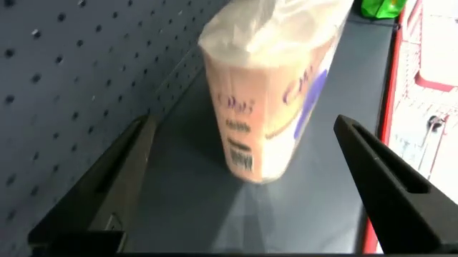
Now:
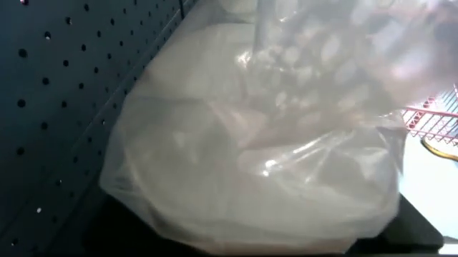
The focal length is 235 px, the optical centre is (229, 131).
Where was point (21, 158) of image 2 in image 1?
[146, 77]
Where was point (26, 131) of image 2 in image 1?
[149, 61]
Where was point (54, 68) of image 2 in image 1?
[165, 24]
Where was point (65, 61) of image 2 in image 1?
[171, 20]
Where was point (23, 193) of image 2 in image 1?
[145, 98]
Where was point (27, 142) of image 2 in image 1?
[149, 68]
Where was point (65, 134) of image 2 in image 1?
[166, 68]
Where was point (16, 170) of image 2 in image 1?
[143, 83]
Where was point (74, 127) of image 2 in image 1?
[171, 65]
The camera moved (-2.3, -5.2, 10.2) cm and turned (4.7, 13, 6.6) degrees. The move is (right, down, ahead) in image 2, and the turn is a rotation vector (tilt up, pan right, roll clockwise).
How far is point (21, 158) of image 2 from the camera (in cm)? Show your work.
Same point in image 1: (146, 77)
Lens distortion: small
With the camera's turn undone = (146, 77) rotated by (-4.7, -13, -6.6) degrees = (76, 106)
Parallax in x = 76 − 21 = 55 px
Pixels from centre = 76 − 229 = -153 px
Depth = (focal length × move right − pixels from centre × move ahead) ÷ parallax = (235 × (-2.3) − (-153) × 10.2) ÷ 55 = (-540.5 − (-1560.6)) ÷ 55 = 1020.1 ÷ 55 = 18.5 cm
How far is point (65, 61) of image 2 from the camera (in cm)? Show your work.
Same point in image 1: (171, 20)
Lens distortion: small
With the camera's turn undone = (171, 20) rotated by (-4.7, -13, -6.6) degrees = (101, 45)
Parallax in x = 101 − 65 = 36 px
Pixels from centre = 101 − 229 = -128 px
Depth = (focal length × move right − pixels from centre × move ahead) ÷ parallax = (235 × (-2.3) − (-128) × 10.2) ÷ 36 = (-540.5 − (-1305.6)) ÷ 36 = 765.1 ÷ 36 = 21.3 cm
